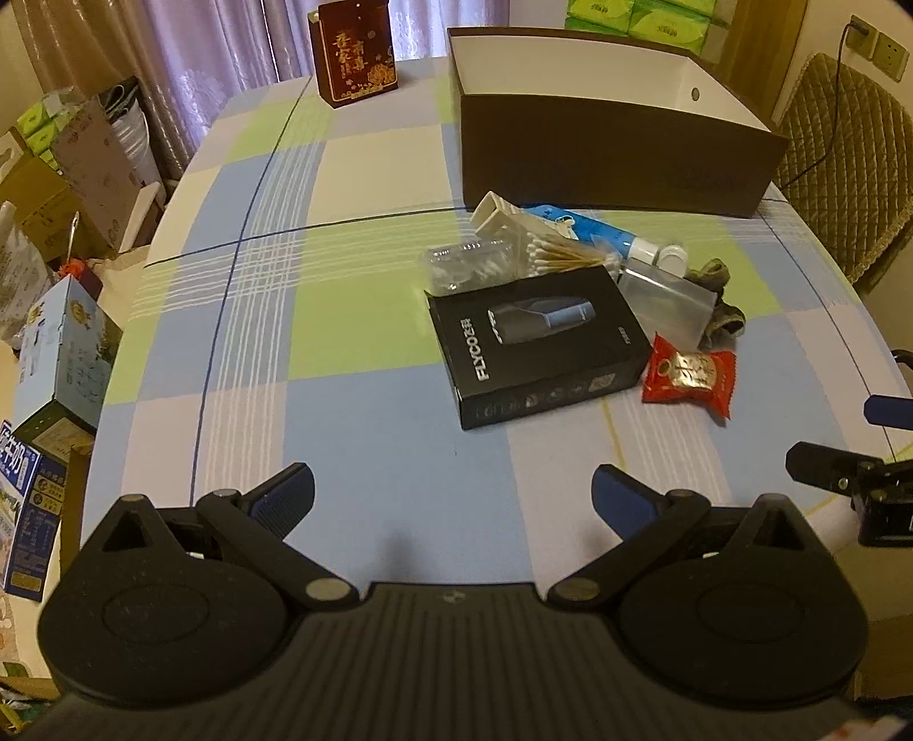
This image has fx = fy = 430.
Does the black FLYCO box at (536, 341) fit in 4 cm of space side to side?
no
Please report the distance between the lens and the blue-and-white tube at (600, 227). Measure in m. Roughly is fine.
0.35 m
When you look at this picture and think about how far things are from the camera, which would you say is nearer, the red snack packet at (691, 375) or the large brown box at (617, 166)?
the red snack packet
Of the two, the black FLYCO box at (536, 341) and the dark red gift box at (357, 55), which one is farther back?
the dark red gift box
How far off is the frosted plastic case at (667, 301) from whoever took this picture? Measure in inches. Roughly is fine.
11 in
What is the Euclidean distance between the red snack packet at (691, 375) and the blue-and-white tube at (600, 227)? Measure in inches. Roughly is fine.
6 in
